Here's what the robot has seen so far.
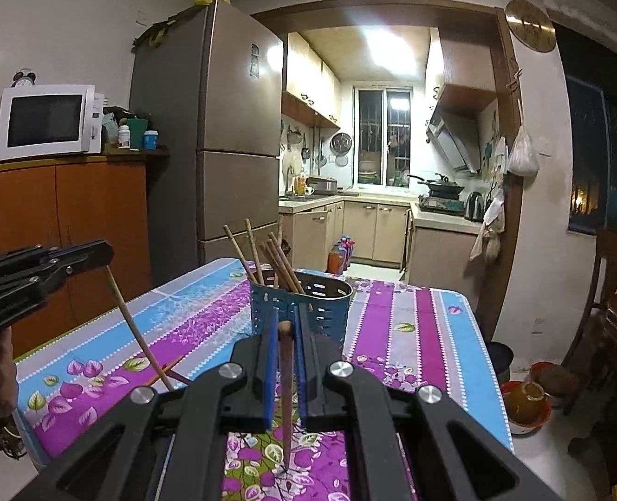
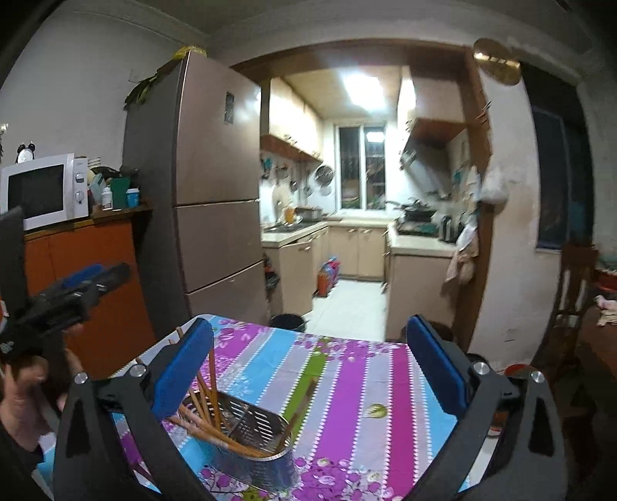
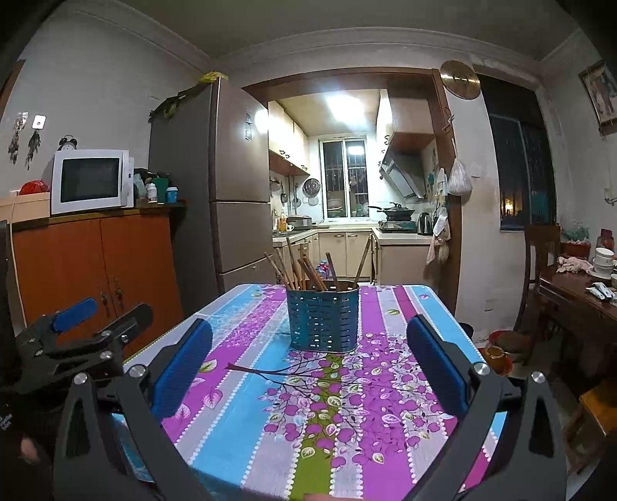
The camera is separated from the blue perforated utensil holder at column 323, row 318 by 0.458 metres.
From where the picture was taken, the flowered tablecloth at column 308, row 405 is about 0.320 metres away.
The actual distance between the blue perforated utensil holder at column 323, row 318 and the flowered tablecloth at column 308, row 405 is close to 0.180 metres.
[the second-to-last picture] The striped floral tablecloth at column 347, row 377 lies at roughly 0.469 metres from the camera.
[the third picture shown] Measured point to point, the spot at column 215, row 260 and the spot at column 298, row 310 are 0.766 metres apart.
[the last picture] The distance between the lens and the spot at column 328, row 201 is 3.862 metres.
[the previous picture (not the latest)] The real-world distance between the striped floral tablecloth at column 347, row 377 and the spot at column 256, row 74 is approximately 1.883 metres.
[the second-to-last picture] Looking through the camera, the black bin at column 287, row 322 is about 1.720 metres away.
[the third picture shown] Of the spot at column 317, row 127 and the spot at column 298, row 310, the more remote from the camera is the spot at column 317, row 127.
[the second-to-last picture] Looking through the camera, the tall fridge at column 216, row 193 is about 0.954 metres away.
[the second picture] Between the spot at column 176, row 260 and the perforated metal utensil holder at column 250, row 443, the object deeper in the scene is the spot at column 176, row 260.
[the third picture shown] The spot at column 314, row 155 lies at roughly 3.668 metres from the camera.
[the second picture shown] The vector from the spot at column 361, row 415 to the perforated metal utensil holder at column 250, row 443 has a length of 0.207 metres.
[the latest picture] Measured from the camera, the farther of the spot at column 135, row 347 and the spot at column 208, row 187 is the spot at column 208, row 187.
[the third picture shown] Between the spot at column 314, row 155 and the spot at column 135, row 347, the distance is 3.645 metres.
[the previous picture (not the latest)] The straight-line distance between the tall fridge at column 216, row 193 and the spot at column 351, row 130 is 2.957 metres.
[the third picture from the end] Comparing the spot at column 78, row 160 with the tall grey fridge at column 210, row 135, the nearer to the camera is the spot at column 78, row 160.
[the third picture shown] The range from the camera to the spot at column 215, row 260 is 1.093 metres.
